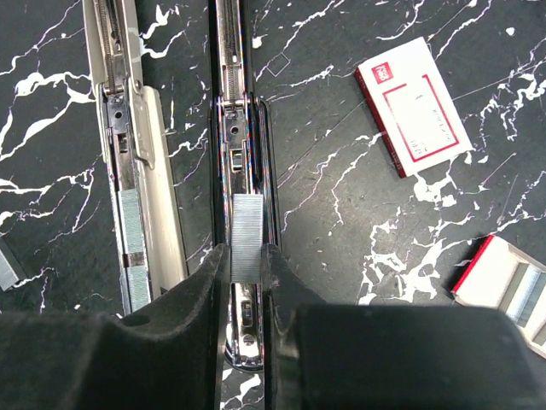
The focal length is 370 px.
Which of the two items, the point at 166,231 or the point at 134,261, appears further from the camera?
the point at 166,231

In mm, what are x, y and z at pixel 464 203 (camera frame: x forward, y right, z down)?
(211, 109, -1)

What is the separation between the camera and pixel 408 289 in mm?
211

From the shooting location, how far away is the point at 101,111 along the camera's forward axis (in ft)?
0.646

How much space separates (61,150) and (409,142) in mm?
209

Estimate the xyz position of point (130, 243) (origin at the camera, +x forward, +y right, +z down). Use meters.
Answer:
(0.193, -0.075, 0.020)

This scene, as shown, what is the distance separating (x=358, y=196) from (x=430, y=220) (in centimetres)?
4.3

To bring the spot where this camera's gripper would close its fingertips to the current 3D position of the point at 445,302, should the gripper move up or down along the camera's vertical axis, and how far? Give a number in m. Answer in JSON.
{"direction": "down", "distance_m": 0.036}

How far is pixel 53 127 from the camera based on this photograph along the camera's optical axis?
22.9 cm

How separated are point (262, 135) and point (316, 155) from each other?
3.5 cm

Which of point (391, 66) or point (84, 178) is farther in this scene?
point (84, 178)

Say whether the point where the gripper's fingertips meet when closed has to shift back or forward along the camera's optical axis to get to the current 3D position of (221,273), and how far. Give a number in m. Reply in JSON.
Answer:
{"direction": "back", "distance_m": 0.039}

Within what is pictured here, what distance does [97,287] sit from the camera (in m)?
0.223

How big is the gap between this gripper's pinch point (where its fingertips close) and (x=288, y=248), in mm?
71

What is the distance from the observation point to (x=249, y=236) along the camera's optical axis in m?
0.150

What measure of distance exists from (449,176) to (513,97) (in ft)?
0.189

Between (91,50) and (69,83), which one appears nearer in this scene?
(91,50)

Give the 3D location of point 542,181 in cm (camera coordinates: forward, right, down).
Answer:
(20.9, 15.1, -1.3)

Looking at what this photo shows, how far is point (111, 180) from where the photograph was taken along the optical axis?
0.640 ft

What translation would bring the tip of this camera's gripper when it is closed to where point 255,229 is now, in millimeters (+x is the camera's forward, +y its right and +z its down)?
(1, 4, -9)

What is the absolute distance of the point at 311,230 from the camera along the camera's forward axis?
0.216 meters

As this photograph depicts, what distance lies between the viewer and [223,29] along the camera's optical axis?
0.650 ft

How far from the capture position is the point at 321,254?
0.215 metres

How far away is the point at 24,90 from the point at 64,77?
0.092 ft

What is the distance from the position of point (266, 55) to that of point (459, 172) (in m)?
0.131
